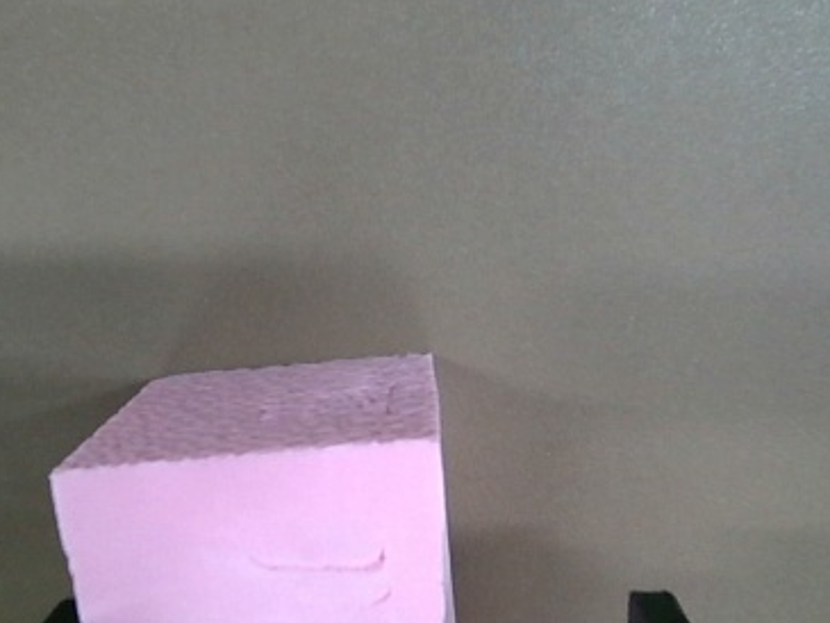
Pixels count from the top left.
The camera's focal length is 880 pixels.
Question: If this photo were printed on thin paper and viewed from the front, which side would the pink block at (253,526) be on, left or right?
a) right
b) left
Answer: b

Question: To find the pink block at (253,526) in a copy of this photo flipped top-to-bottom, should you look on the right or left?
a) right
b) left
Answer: b

